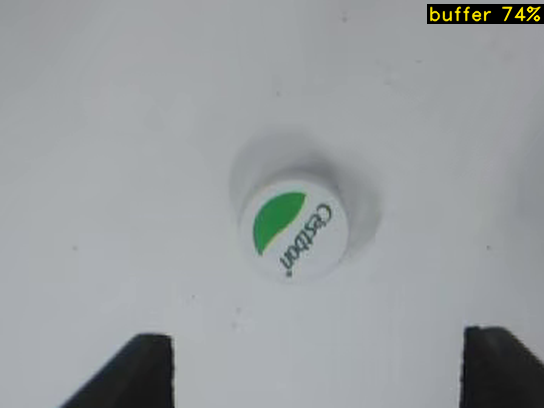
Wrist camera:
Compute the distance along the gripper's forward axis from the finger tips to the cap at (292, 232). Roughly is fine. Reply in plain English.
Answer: Roughly 8 cm.
